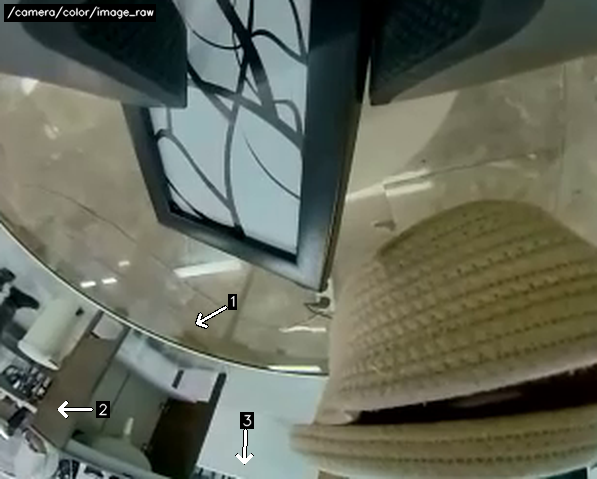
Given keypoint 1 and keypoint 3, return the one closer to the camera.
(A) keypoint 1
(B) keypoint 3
(A) keypoint 1

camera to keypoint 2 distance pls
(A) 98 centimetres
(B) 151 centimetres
(A) 98 centimetres

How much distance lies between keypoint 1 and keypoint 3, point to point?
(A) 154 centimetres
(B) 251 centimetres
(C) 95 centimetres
(B) 251 centimetres

